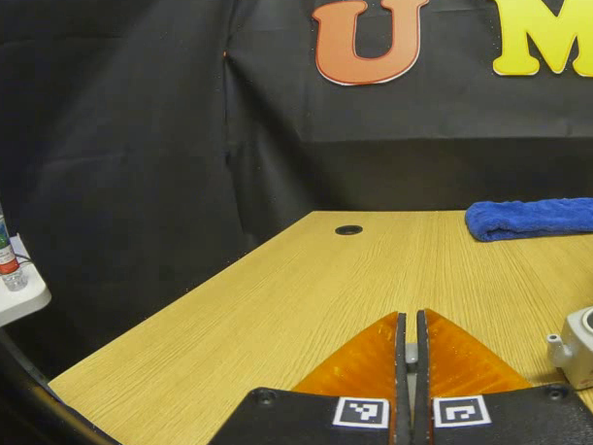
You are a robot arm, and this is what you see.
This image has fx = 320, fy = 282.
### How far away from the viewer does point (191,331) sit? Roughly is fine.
Maybe 12 inches.

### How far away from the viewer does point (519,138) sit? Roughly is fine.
Maybe 19 inches.

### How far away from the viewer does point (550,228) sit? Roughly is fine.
Maybe 15 inches.

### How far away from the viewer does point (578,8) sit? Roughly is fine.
Maybe 12 inches.

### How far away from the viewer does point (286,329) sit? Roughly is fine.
Maybe 11 inches.

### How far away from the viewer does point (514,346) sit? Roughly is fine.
Maybe 8 inches.

